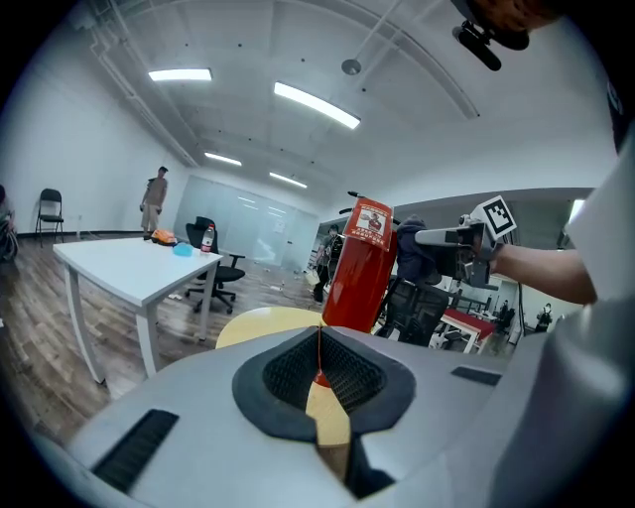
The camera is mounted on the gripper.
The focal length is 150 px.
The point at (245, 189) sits 5.04 meters from the camera.
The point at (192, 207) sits 4.43 meters from the camera.
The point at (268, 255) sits 5.47 meters from the camera.
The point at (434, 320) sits 0.76 meters from the camera.
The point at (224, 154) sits 4.51 meters from the camera.
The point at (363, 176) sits 3.77 meters from the camera.
